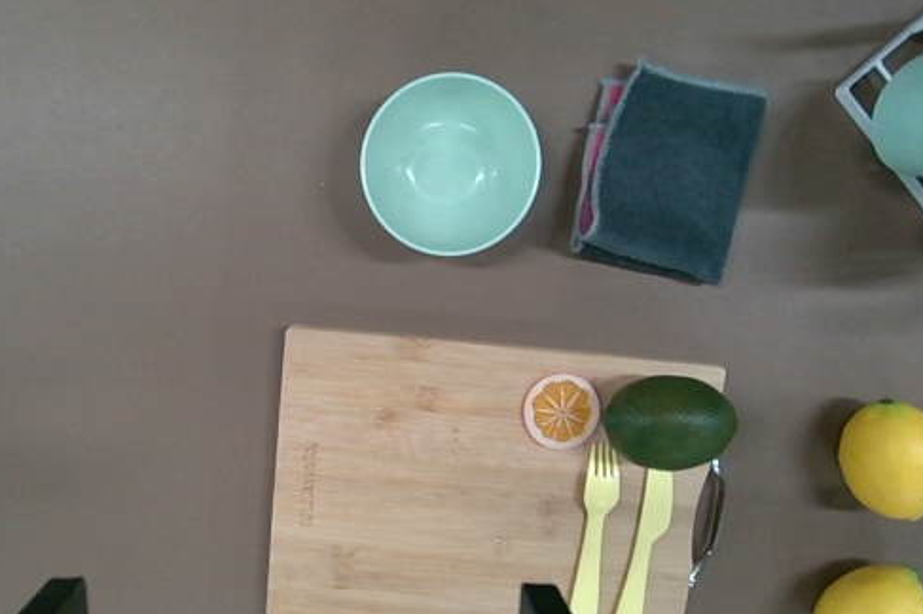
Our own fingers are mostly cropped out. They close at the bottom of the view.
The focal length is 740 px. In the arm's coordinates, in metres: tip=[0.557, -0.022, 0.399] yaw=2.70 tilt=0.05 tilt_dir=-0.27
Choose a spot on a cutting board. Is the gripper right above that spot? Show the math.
Cutting board: pixel (421, 480)
Spot straight below the gripper: (363, 350)
Gap right in the image ≈ 0.044 m
Gap up in the image ≈ -0.101 m
Image right, in the arm's axes = (cos(yaw), sin(yaw)) = (cos(2.70), sin(2.70)) = (-0.904, 0.427)
Image up, in the arm's axes = (-sin(yaw), cos(yaw)) = (-0.427, -0.904)
Move = gap right · image right + gap up · image up = 0.044 · (-0.904, 0.427) + (-0.101) · (-0.427, -0.904) = (0.003, 0.110) m
Target = tip + move = (0.557, -0.022) + (0.003, 0.110) = (0.560, 0.088) m
Length of the move = √(0.003² + 0.110²) = 0.110 m
Lined up (within 0.02 m)? 0.110 ≥ 0.02, so no
